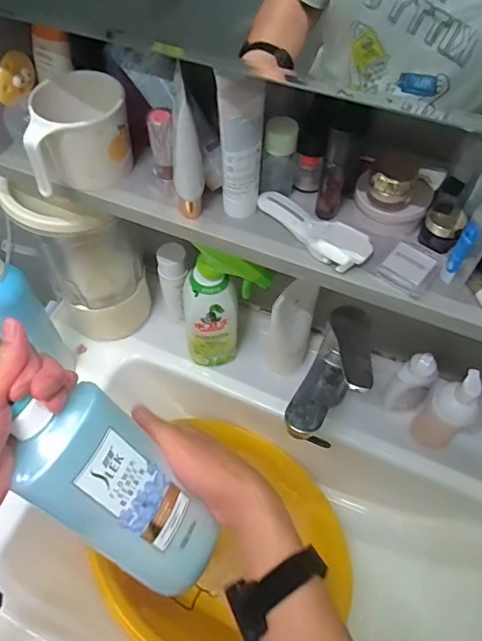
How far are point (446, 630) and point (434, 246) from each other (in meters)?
0.45

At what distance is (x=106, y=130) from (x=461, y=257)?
283mm

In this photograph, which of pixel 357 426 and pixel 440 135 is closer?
pixel 440 135

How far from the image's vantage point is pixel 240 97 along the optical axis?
0.32m

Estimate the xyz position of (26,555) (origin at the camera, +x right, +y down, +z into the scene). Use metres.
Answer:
(-0.270, 0.294, 0.623)

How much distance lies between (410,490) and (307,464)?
12.9cm

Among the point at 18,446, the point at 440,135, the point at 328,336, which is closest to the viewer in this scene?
the point at 18,446

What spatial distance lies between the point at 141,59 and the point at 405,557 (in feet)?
2.04

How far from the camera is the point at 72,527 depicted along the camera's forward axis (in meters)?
0.35

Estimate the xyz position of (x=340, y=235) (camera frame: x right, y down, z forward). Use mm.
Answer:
(78, -67, 385)

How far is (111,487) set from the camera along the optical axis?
357 mm

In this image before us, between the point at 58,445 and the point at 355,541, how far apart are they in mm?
452

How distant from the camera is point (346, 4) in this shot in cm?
61.7

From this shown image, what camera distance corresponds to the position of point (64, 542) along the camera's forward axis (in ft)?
2.12

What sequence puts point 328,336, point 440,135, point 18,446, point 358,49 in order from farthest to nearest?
point 358,49, point 328,336, point 440,135, point 18,446

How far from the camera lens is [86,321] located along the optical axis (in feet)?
2.23

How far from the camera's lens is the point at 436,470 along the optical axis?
0.62 m

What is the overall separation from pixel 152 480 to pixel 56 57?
1.233ft

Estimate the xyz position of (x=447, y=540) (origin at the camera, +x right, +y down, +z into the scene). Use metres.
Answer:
(0.247, 0.264, 0.614)

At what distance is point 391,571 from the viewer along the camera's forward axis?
2.041ft

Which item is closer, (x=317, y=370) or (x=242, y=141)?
(x=242, y=141)

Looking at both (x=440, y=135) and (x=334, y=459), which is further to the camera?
(x=334, y=459)

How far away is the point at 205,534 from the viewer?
0.43 m
